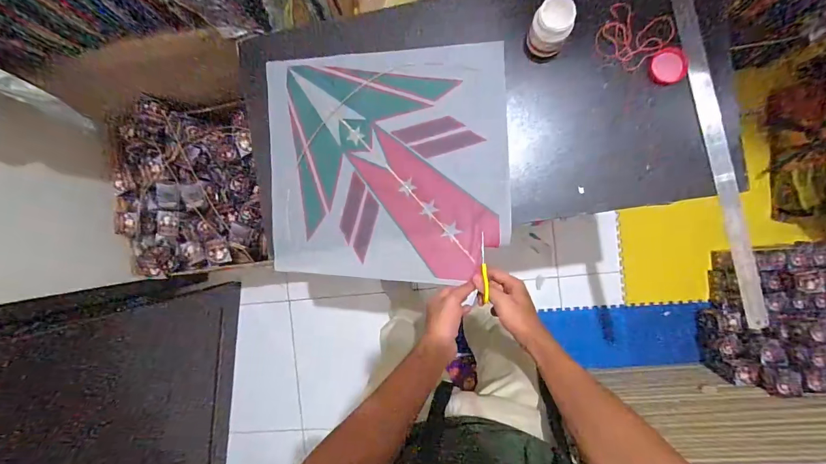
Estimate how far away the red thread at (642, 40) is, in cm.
60.3
